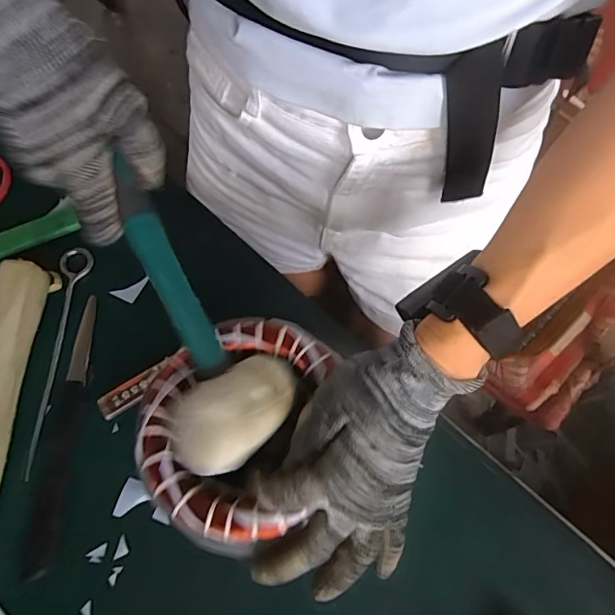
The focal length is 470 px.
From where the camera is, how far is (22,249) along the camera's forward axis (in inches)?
18.62

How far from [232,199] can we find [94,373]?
0.224m

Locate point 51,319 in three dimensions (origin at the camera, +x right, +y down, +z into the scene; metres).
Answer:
(-0.244, 0.011, 0.446)

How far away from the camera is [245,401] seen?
260 mm

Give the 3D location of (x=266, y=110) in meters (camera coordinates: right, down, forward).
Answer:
(-0.031, -0.147, 0.348)

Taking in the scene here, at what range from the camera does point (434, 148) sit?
331mm

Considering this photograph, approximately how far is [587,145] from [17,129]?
29.5 cm

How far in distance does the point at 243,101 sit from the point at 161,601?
40.3 cm

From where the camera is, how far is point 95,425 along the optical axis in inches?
16.65

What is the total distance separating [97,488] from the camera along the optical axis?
1.325 ft

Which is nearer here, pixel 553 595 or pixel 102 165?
pixel 102 165

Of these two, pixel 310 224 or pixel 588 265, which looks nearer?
pixel 588 265

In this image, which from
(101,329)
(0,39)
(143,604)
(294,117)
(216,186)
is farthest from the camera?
(216,186)

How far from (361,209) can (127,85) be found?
0.681 ft

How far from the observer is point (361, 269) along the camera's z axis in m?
0.497

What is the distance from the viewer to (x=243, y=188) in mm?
476

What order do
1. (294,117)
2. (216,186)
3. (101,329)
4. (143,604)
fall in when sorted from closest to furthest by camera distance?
(294,117) → (143,604) → (101,329) → (216,186)

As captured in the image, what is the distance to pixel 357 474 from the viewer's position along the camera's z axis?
0.838ft

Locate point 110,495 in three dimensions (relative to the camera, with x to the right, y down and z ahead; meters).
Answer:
(-0.169, 0.162, 0.403)

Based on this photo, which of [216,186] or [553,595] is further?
[216,186]

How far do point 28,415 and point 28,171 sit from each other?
0.260 m

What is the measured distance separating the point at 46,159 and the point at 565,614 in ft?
1.566

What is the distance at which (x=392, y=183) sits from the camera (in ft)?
1.241
